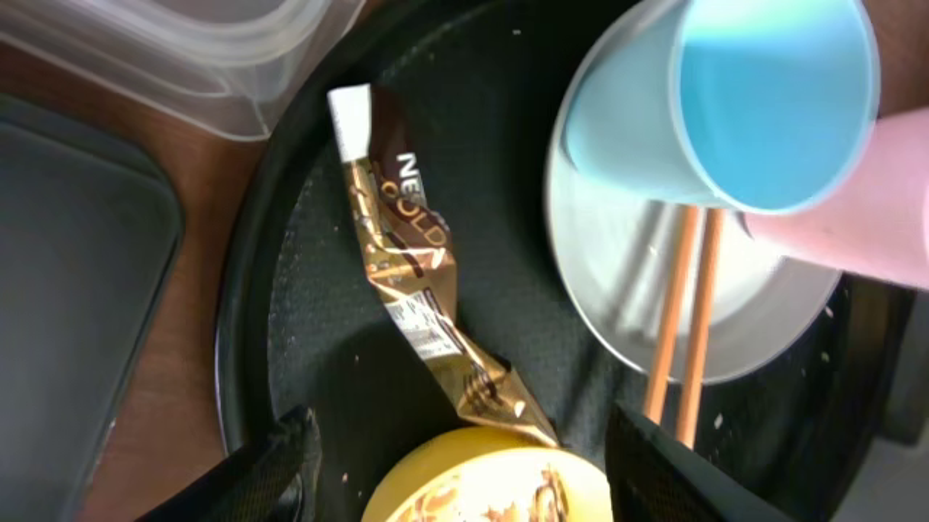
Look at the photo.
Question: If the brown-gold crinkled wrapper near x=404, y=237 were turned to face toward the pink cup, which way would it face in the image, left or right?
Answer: right

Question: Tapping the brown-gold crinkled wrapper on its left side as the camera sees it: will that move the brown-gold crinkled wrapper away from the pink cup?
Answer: no

